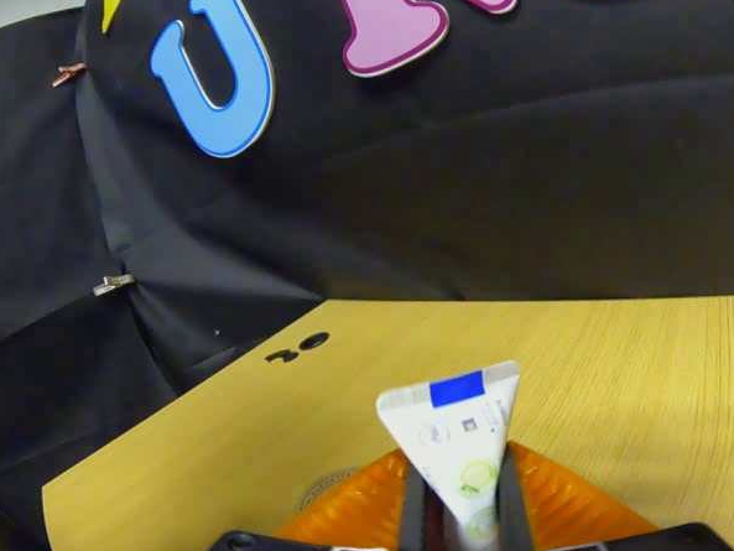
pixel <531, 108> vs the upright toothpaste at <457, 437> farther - pixel <531, 108>
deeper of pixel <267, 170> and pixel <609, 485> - pixel <267, 170>
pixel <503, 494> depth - 9.4cm
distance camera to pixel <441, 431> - 11.0cm
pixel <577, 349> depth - 33.2cm
